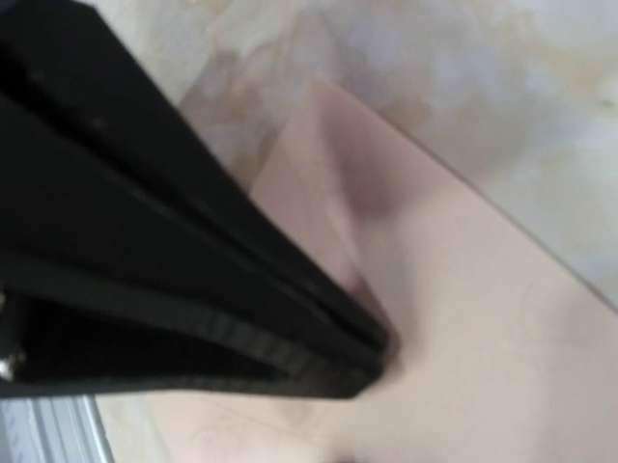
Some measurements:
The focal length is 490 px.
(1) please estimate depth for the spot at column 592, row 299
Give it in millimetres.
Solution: Roughly 64 mm.
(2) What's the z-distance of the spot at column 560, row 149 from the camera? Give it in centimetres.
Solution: Roughly 7.0 cm.
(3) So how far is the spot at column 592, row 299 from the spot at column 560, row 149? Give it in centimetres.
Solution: Roughly 2.3 cm.
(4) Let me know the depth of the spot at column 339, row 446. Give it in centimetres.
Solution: Roughly 9.3 cm.
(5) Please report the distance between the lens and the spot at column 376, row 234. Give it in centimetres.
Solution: Roughly 9.2 cm.
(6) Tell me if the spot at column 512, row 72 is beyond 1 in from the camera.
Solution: Yes.
